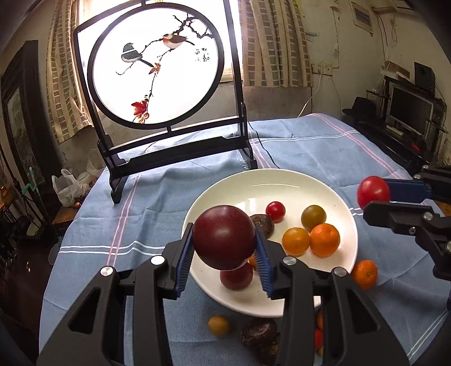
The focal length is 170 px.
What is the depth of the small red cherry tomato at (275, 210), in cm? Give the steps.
Physical size ≈ 2.7 cm
Endpoints: (270, 216), (283, 204)
Apparent size = √((283 − 270)² + (216 − 204)²) = 18 px
Distance = focal length × physical size ÷ apparent size = 170 × 2.7 ÷ 18 = 25.5 cm
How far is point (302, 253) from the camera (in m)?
0.195
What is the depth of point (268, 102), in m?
1.013
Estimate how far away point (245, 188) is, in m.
0.315
